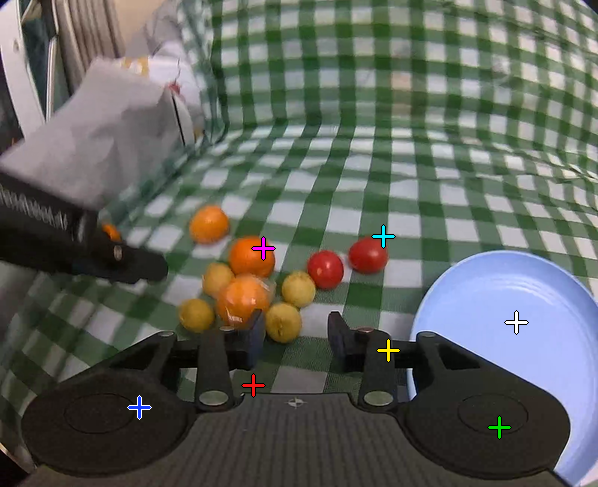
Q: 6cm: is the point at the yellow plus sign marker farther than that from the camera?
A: Yes
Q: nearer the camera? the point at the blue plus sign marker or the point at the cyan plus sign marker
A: The point at the blue plus sign marker
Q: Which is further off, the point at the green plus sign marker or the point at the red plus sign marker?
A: The point at the red plus sign marker
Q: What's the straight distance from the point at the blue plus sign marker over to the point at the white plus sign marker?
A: Around 23.9cm
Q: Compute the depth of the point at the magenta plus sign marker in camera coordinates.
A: Around 22.5cm
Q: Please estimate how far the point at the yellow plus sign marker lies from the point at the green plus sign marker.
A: Around 4.5cm
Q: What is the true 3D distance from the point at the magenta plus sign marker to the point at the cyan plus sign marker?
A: Around 11.6cm
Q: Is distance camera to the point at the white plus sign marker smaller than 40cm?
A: Yes
